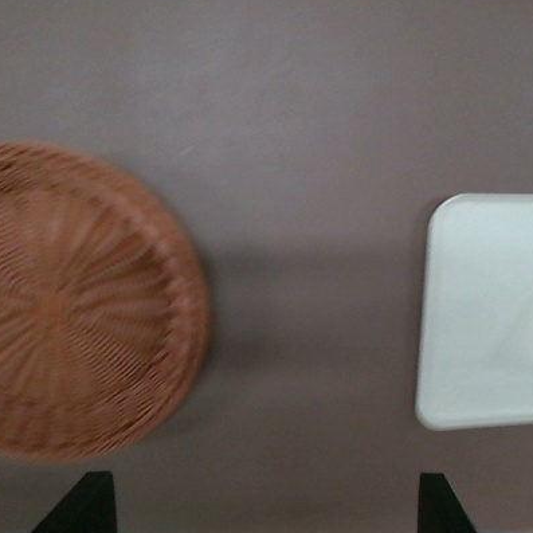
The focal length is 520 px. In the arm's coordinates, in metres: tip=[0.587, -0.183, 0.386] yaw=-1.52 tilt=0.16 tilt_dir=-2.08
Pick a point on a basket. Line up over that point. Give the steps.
Basket: at (30, 300)
Where the gripper would land: (242, 273)
Error right in the image ≈ -0.203 m
Error up in the image ≈ -0.017 m
Image right, in the arm's axes = (cos(yaw), sin(yaw)) = (cos(-1.52), sin(-1.52)) = (0.051, -0.999)
Image up, in the arm's axes = (-sin(yaw), cos(yaw)) = (0.999, 0.051)
Move = error right * image right + error up * image up = -0.203 * (0.051, -0.999) + (-0.017) * (0.999, 0.051) = (-0.027, 0.202) m
Goal = tip + move = (0.587, -0.183) + (-0.027, 0.202) = (0.560, 0.019) m
Distance to move = sqrt((-0.027)^2 + 0.202^2) = 0.204 m
Lined up to begin with (within 0.02 m)? 0.204 >= 0.02, so no
